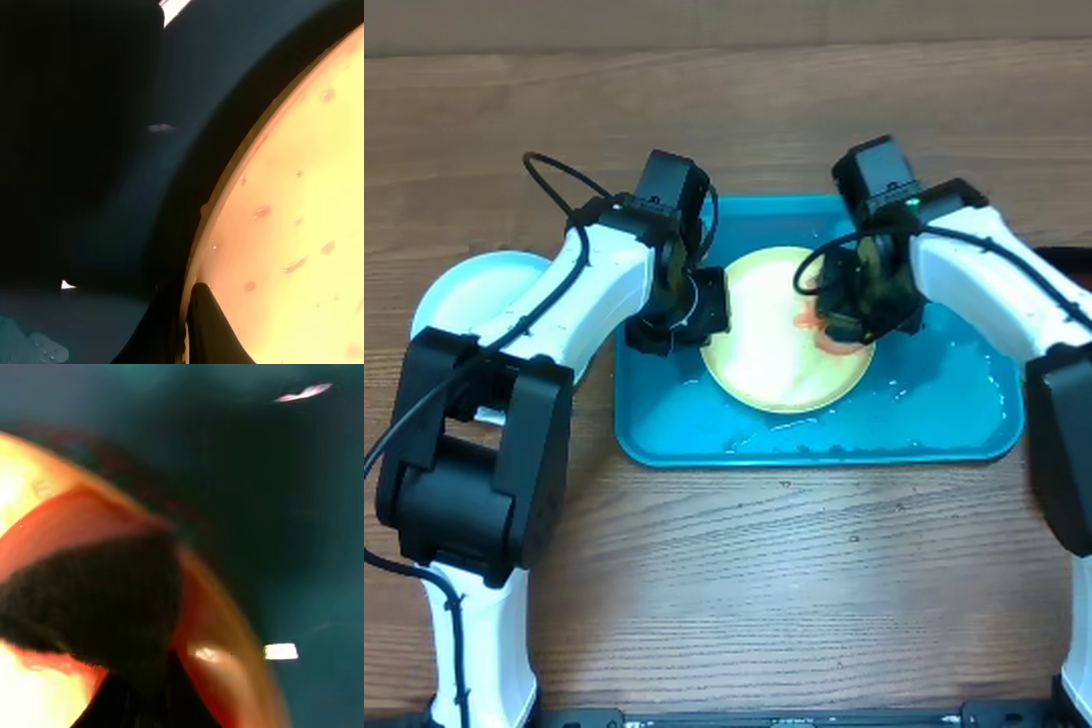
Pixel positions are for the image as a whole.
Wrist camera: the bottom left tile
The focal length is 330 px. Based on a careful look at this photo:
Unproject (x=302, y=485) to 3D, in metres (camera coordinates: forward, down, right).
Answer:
(0.086, -0.015, 0.030)

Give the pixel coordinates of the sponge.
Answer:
[88,596]

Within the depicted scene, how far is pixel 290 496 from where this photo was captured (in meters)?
0.088

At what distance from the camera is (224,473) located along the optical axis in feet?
0.289

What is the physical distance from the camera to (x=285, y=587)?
9.5 centimetres

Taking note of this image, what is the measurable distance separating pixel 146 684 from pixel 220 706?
42 millimetres

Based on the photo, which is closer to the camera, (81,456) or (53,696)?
(81,456)

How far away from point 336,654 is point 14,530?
0.333 ft

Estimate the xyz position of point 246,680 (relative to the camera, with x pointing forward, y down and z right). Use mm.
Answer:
(104, 41, 19)

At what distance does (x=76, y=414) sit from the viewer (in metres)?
0.086

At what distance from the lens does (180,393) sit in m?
0.082

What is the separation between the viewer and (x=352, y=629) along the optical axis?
0.094m

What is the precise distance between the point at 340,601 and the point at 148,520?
5.6cm

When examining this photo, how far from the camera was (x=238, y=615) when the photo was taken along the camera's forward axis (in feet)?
0.326

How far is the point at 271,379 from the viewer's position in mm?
80

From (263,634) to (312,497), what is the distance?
42mm

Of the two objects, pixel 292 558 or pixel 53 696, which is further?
pixel 53 696

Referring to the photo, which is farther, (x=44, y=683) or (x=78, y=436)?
(x=44, y=683)
